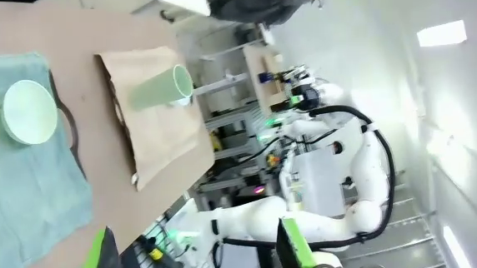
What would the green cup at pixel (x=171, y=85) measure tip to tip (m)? 0.173 m.
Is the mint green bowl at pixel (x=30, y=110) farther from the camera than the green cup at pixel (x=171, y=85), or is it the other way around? The green cup.
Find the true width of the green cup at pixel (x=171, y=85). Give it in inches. 3.0 in.
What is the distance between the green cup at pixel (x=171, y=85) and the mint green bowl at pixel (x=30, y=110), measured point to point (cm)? 35.8 cm.
